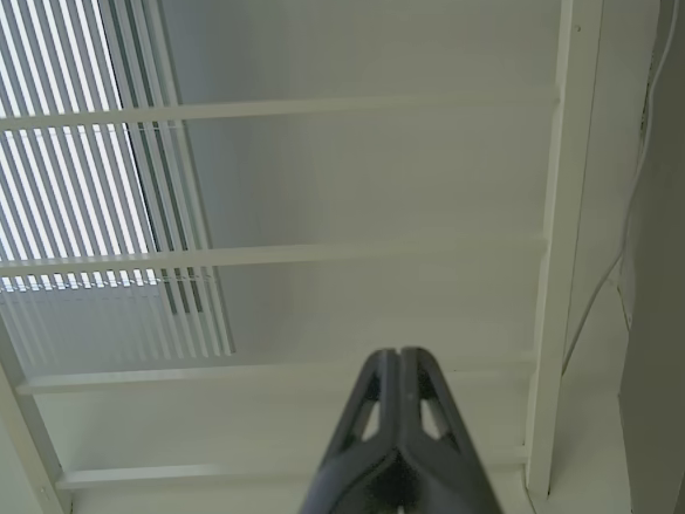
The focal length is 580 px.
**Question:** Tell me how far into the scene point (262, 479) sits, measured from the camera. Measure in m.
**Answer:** 0.964m.

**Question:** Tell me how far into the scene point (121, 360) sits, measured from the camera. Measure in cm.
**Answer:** 108.0cm.

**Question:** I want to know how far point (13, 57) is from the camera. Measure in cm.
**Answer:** 80.8cm.

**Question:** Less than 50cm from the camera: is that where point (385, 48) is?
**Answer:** No.

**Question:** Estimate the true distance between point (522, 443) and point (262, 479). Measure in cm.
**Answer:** 45.1cm.

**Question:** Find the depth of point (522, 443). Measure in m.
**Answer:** 0.922m.

